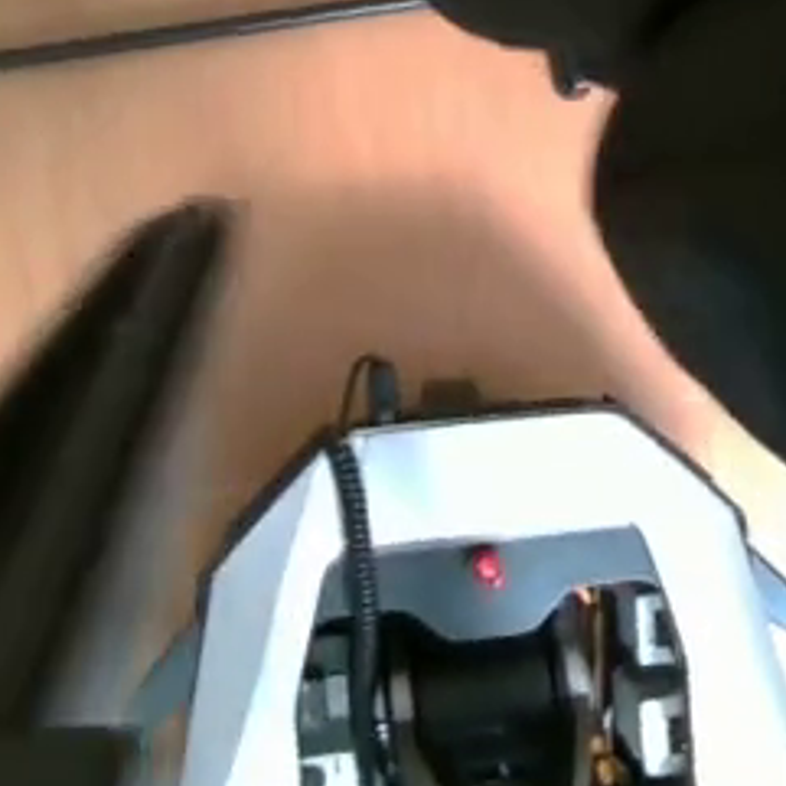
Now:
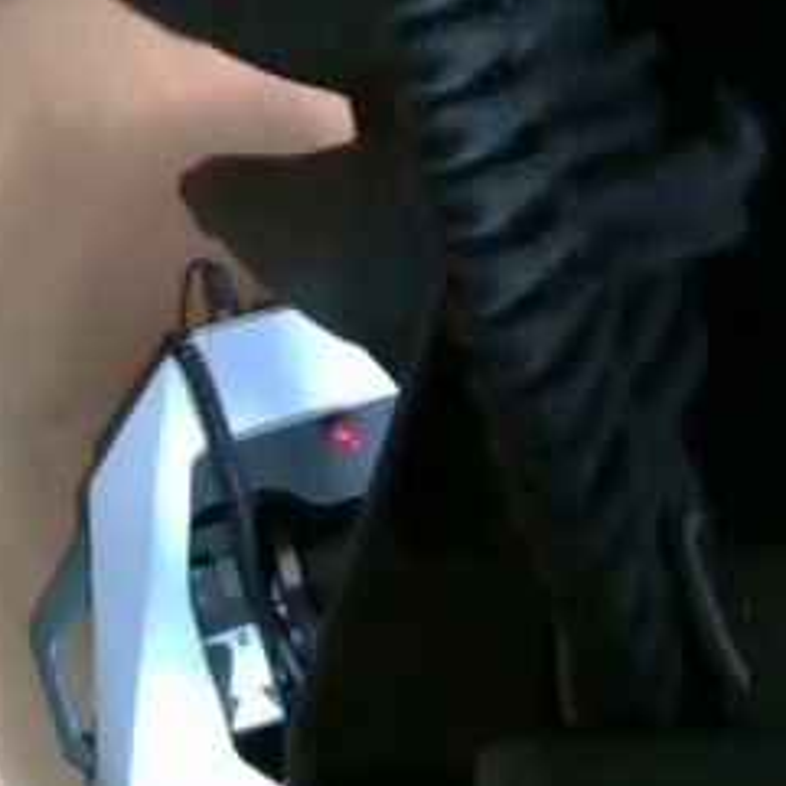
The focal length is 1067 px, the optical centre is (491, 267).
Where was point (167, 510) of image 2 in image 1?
[289, 616]
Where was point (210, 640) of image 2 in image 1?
[306, 761]
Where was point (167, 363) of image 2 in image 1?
[319, 459]
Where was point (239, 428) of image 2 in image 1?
[380, 544]
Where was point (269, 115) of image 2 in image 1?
[456, 207]
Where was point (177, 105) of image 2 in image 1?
[365, 186]
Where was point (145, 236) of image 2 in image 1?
[309, 309]
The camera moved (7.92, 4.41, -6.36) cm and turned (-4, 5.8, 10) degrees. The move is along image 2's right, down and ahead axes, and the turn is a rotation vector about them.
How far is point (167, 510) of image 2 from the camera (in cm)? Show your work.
Same point in image 1: (289, 616)
Lens distortion: small
Without the rotation = (289, 616) rotated by (4, -5.8, -10) degrees = (239, 581)
Parallax in x = 239 - 167 = 72 px
Pixels from centre = 239 - 491 = -252 px
Depth = (focal length * move right - pixels from centre * move ahead) / parallax = (1067 * 7.92 - (-252) * (-6.36)) / 72 = (8450.64 - 1602.72) / 72 = 6847.92 / 72 = 95.1 cm
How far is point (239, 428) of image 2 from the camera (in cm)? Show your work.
Same point in image 1: (380, 544)
Lens distortion: small
Without the rotation = (380, 544) rotated by (4, -5.8, -10) degrees = (316, 494)
Parallax in x = 316 - 239 = 77 px
Pixels from centre = 316 - 491 = -175 px
Depth = (focal length * move right - pixels from centre * move ahead) / parallax = (1067 * 7.92 - (-175) * (-6.36)) / 77 = (8450.64 - 1113) / 77 = 7337.64 / 77 = 95.3 cm
